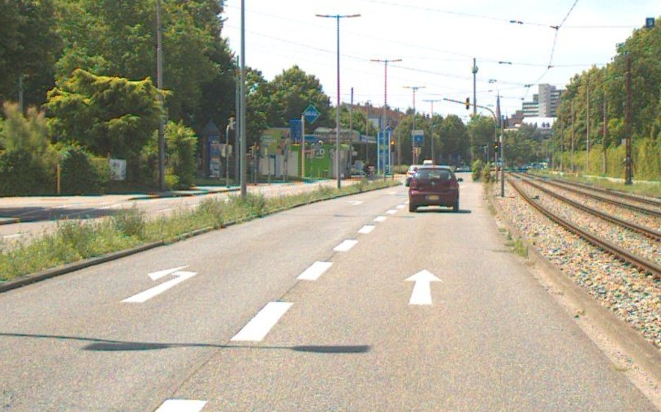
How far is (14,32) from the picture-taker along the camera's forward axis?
4507cm

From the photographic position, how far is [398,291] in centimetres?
1566

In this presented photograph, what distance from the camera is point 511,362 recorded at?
9975 millimetres

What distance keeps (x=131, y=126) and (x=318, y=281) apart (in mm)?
55941

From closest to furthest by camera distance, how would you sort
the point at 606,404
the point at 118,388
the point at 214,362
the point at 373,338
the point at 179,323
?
the point at 606,404 < the point at 118,388 < the point at 214,362 < the point at 373,338 < the point at 179,323

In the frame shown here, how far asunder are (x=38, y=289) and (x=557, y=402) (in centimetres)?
907

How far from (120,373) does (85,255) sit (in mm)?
10836

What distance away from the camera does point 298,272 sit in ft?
59.8

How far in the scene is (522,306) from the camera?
1400cm

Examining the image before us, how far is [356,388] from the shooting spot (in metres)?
8.71

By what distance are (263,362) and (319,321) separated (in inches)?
111

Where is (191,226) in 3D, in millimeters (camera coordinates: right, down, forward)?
(-2993, 419, 28701)

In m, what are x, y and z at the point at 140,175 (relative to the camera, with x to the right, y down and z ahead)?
(-10.52, -1.62, 74.13)

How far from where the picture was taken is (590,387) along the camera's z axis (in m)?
8.64

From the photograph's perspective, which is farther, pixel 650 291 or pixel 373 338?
pixel 650 291

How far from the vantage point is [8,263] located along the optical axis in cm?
1681

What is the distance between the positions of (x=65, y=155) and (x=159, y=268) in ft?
178

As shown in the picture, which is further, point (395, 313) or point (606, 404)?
point (395, 313)

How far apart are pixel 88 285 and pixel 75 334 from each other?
17.6 ft

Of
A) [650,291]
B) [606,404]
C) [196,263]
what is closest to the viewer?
[606,404]

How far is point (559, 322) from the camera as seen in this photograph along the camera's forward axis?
12.5m

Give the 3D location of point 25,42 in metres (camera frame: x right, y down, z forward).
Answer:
(-10.79, -5.57, 47.53)

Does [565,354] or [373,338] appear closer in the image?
[565,354]
